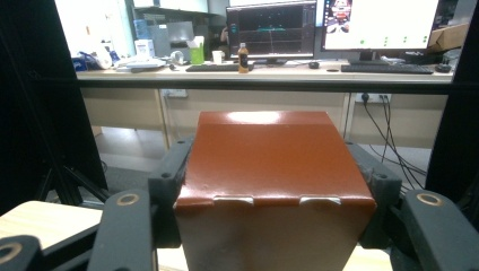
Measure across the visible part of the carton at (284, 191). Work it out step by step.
Real size ~ 5.2 cm
Opposite edges: (181, 191), (368, 191)
Size in the image = 368 - 181 = 187 px
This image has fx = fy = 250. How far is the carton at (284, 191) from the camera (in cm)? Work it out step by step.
Distance from the camera = focal length * real size / size in the image = 250 * 5.2 / 187 = 7.0 cm
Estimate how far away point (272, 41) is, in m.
1.657
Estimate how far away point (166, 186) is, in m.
0.072
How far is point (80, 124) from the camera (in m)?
1.272
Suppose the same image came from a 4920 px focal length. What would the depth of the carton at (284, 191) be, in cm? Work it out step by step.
Distance from the camera = focal length * real size / size in the image = 4920 * 5.2 / 187 = 136.8 cm
